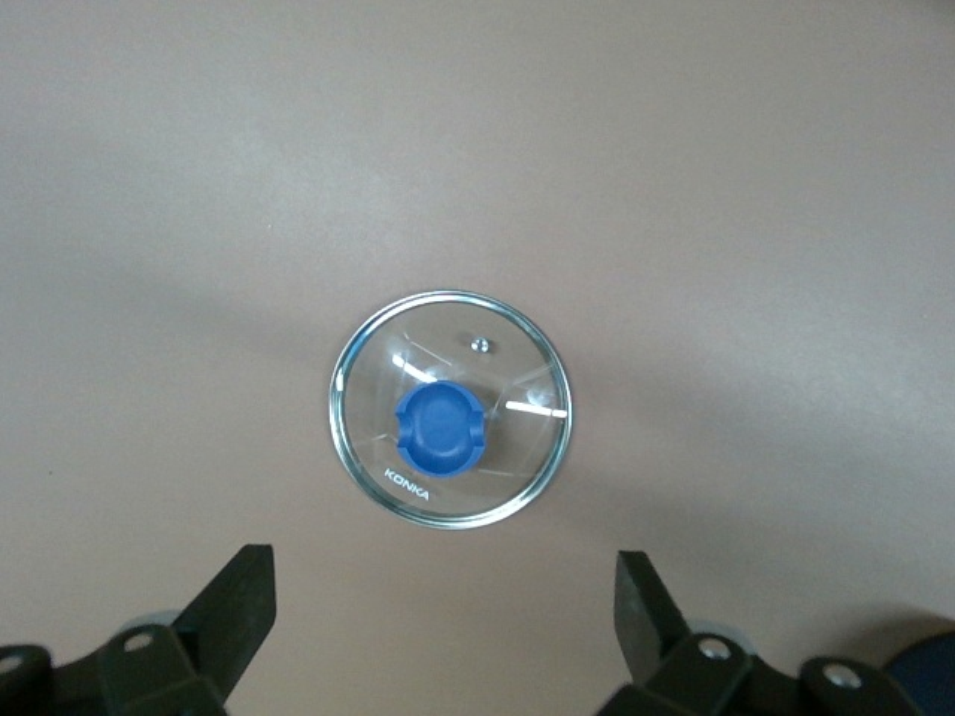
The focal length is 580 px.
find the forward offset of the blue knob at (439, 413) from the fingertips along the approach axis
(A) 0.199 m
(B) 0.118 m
A

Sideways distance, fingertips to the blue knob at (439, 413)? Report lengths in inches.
left: 0.7 in

